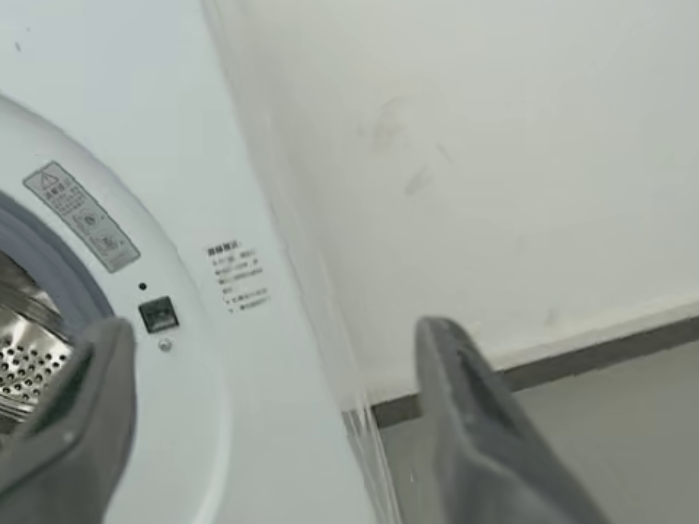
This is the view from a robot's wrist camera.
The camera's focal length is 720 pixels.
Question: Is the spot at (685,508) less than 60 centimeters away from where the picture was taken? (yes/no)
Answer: no

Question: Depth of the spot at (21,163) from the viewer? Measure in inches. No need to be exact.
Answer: around 17 inches

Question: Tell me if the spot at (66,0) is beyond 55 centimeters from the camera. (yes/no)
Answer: no

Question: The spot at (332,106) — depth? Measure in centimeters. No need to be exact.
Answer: around 101 centimeters

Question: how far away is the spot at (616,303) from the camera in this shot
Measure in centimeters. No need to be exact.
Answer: around 113 centimeters

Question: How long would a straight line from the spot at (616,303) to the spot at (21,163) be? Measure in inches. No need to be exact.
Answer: around 36 inches

